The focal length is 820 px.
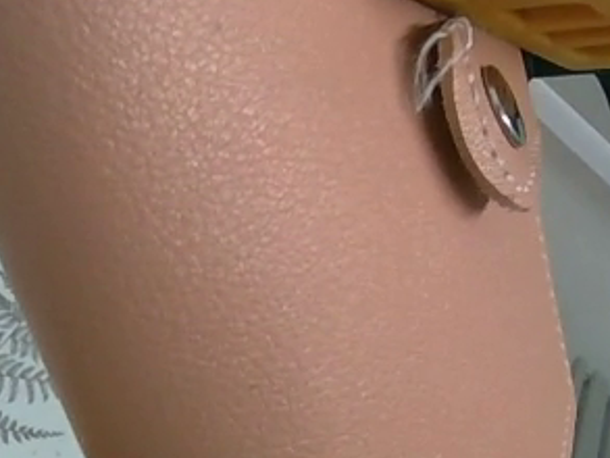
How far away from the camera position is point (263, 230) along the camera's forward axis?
0.064 meters

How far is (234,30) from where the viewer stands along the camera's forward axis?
2.45 inches

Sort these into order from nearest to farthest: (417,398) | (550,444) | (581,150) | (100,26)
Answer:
(100,26)
(417,398)
(550,444)
(581,150)

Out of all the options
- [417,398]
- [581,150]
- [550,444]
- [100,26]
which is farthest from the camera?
[581,150]

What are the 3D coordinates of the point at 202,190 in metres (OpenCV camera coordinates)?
(-0.008, -0.003, 0.061)

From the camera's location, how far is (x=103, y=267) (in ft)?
0.203

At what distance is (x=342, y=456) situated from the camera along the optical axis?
0.229ft

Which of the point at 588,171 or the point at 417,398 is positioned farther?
the point at 588,171

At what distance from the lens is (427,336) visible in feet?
0.257

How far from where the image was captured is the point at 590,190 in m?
0.734

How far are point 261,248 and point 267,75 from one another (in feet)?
0.044

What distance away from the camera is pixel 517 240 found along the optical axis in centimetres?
9.6

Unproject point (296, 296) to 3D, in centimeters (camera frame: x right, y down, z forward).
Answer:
(-0.1, 0.5, 6.6)

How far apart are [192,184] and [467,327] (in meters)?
0.037

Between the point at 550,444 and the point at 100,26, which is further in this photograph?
the point at 550,444

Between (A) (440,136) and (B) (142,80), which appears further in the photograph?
(A) (440,136)

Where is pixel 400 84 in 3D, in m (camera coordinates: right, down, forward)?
(0.009, -0.014, 0.078)

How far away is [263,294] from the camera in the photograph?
0.065m

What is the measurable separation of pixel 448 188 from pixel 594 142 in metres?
0.680

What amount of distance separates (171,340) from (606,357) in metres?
0.786

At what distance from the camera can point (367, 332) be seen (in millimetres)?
72
